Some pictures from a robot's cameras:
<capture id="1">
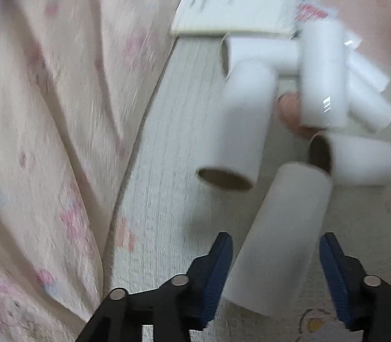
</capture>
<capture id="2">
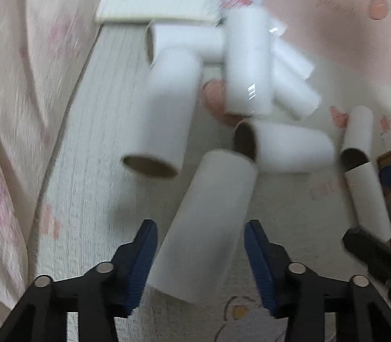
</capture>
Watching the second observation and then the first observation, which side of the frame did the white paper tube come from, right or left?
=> left
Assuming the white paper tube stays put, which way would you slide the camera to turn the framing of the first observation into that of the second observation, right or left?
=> right
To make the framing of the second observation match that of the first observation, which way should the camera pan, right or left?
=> left
